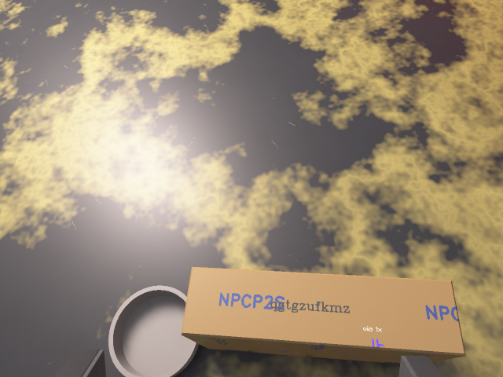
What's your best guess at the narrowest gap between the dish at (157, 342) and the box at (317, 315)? 0.4 cm
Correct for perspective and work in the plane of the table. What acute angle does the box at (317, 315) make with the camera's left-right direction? 4 deg
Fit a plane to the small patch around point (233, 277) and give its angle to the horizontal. 0 deg
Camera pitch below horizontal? 61 deg
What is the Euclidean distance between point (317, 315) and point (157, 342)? 11.2 cm
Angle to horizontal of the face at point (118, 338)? 85 deg
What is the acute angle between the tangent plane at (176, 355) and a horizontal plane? 0 deg
